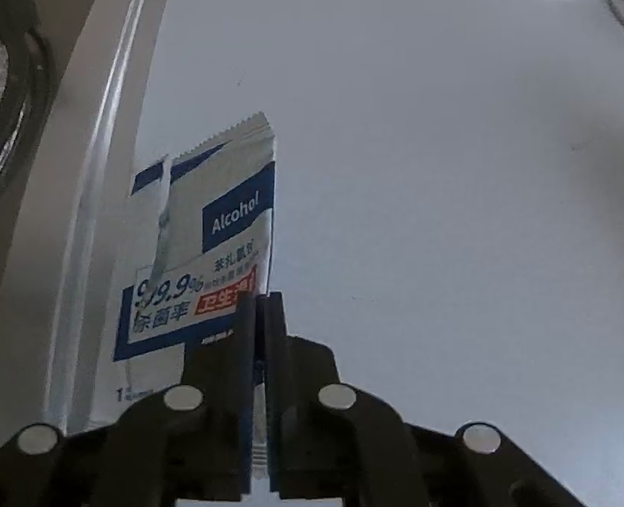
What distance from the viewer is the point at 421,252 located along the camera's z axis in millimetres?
185

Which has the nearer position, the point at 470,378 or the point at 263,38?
the point at 470,378

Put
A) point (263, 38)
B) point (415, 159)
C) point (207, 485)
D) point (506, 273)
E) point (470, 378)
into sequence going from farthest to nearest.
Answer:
1. point (263, 38)
2. point (415, 159)
3. point (506, 273)
4. point (470, 378)
5. point (207, 485)

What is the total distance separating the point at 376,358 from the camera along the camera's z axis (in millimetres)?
162

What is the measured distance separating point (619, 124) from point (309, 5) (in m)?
0.22

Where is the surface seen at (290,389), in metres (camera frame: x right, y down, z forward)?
(-0.004, 0.026, 0.085)

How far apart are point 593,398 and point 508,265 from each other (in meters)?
0.07

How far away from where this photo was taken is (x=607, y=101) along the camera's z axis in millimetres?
262

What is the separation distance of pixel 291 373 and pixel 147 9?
9.40 inches

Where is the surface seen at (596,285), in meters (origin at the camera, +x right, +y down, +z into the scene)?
(0.137, 0.019, 0.191)

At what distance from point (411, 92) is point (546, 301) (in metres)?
0.13

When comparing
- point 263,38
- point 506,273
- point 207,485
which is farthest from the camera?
point 263,38

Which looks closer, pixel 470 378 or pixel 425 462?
pixel 425 462

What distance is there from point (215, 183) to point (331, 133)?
76mm

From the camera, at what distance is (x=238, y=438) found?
0.07 meters

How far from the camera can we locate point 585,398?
0.17 m

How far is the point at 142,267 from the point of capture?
152 millimetres

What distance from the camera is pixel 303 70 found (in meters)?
0.22

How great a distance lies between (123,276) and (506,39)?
27.9 cm

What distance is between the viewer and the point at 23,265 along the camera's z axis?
147 mm

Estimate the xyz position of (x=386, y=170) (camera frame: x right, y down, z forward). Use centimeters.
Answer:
(3.4, -3.6, 20.1)

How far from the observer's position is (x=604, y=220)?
0.21 m
